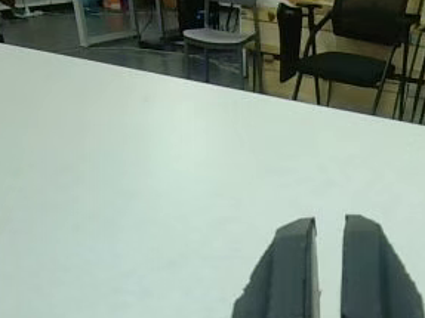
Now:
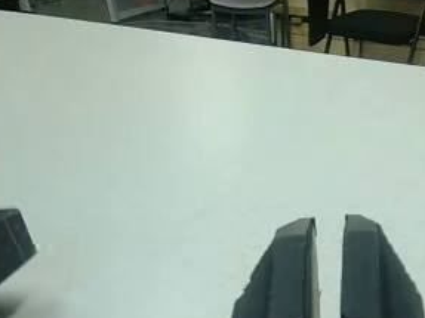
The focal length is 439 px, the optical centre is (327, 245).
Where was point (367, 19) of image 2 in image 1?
[337, 61]
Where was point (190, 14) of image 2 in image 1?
[162, 43]
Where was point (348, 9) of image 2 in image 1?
[319, 50]
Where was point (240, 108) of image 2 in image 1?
[212, 153]
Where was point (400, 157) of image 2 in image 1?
[366, 209]
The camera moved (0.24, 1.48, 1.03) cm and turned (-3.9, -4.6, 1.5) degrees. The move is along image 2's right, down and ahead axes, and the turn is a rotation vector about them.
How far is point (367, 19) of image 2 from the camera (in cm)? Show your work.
Same point in image 1: (337, 61)
Lens distortion: small
Corrected for the turn = (337, 61) rotated by (3.9, 4.6, -1.5) degrees = (368, 23)
Parallax in y = 23 - 19 = 4 px, too small to triangulate
Depth ≈ 215.6 cm
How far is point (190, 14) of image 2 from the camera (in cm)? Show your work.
Same point in image 1: (162, 43)
Lens distortion: small
Corrected for the turn = (162, 43) rotated by (3.9, 4.6, -1.5) degrees = (191, 16)
Parallax in y = 16 - 14 = 2 px, too small to triangulate
Depth ≈ 342.2 cm
